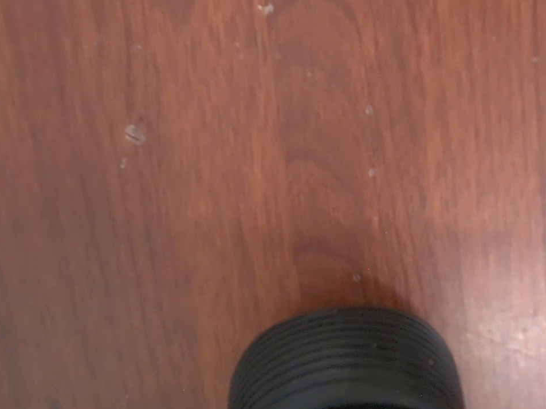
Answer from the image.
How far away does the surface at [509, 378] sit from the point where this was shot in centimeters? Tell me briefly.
Maybe 9.1 cm.

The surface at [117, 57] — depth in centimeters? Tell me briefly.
I'd estimate 11.1 cm.

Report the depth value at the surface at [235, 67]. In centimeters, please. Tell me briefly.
The depth is 10.4 cm.

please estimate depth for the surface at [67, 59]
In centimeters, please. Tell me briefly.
I'd say 11.4 cm.

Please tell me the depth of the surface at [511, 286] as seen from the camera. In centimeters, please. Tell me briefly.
Its depth is about 9.0 cm.

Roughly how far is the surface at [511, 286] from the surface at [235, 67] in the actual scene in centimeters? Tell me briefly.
Roughly 8.9 cm.

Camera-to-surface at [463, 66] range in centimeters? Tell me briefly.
Estimated at 9.0 cm.

